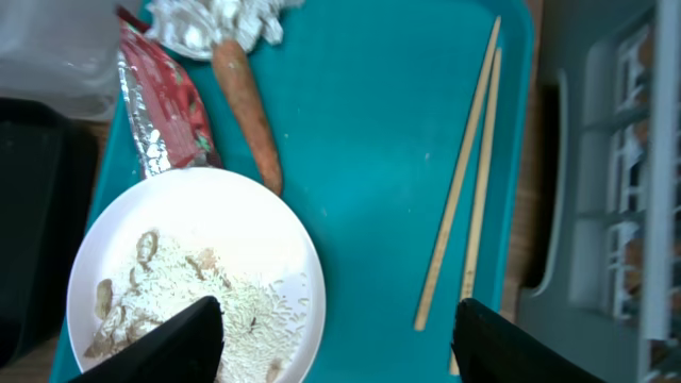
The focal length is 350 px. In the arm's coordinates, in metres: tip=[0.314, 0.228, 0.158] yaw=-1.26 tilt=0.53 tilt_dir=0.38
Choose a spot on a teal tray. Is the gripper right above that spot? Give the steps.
Teal tray: pixel (367, 78)
Where the gripper would land: (347, 258)
Offset right in the picture ≈ 0.015 m
Offset up in the picture ≈ 0.139 m
Picture right, in the arm's axes = (cos(yaw), sin(yaw)) = (cos(-1.26), sin(-1.26)) = (0.306, -0.952)
Picture up, in the arm's axes = (-sin(yaw), cos(yaw)) = (0.952, 0.306)
Move = offset right × picture right + offset up × picture up = 0.015 × (0.306, -0.952) + 0.139 × (0.952, 0.306) = (0.137, 0.028) m
Target = tip + move = (0.314, 0.228) + (0.137, 0.028) = (0.451, 0.256) m
Length of the move = √(0.137² + 0.028²) = 0.140 m
Lined up (within 0.02 m)? 0.140 ≥ 0.02, so no
